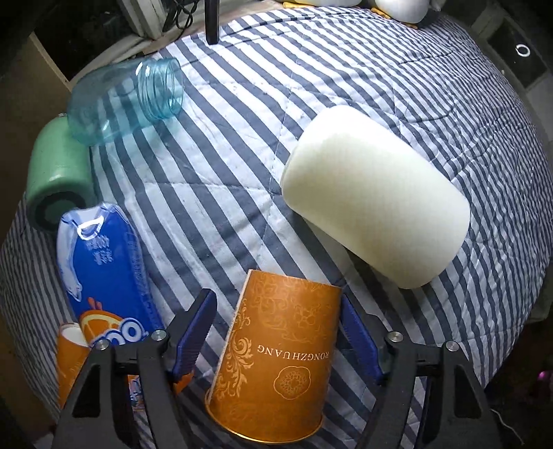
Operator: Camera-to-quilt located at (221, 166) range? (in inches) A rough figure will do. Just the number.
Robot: 6
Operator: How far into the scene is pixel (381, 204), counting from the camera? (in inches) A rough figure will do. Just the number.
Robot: 4
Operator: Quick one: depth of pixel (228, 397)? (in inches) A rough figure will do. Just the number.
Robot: 3
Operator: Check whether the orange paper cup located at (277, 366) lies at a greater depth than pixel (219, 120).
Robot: No
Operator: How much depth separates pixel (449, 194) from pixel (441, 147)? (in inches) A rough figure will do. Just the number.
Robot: 3
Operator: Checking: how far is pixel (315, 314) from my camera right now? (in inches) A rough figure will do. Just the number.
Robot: 4
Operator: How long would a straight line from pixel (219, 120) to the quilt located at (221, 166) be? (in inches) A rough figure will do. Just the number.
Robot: 2
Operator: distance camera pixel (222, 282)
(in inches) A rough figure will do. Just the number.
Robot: 6
